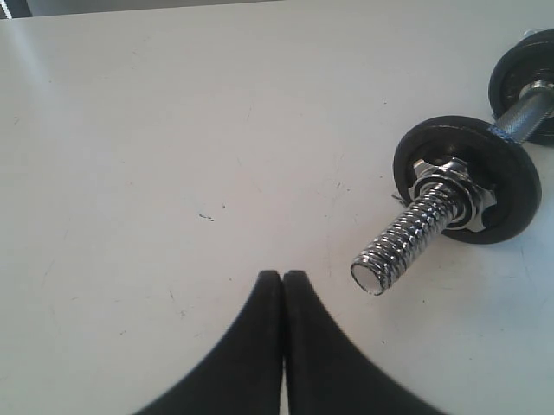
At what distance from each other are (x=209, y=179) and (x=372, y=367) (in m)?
0.282

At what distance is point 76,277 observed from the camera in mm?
268

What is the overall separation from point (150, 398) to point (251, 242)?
4.37 inches

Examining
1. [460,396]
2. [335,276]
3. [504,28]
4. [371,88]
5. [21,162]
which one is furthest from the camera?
[504,28]

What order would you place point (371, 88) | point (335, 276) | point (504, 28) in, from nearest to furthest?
1. point (335, 276)
2. point (371, 88)
3. point (504, 28)

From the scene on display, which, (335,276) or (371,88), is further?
(371,88)

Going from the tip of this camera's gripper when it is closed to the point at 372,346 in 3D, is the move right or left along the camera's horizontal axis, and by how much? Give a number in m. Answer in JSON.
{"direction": "right", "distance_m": 0.050}

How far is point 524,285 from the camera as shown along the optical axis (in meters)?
0.256

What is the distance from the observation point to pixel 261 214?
1.009ft

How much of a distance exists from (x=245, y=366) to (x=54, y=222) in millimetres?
281

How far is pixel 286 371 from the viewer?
9.6 centimetres

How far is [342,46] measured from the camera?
0.535 m

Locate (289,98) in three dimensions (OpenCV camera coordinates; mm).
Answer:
(15, -93, 439)

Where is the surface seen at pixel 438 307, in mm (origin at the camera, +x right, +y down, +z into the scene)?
(93, 68, 246)

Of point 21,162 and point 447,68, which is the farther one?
point 447,68

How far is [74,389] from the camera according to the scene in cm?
21.4

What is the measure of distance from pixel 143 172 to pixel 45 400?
0.183 metres

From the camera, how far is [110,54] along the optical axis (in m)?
0.533

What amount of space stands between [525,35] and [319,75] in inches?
10.58

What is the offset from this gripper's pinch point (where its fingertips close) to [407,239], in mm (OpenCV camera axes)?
(67, -5, 103)

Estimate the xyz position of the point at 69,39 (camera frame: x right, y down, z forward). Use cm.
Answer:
(-27.6, -20.0, 57.7)

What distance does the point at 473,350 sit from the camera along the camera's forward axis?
0.225 meters

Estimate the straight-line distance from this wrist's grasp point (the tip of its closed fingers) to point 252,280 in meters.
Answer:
0.147

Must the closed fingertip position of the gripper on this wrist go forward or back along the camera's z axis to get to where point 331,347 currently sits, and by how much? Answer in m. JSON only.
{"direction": "back", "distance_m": 0.042}

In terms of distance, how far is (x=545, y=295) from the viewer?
0.251 meters

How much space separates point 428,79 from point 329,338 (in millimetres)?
436

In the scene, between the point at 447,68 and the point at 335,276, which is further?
the point at 447,68
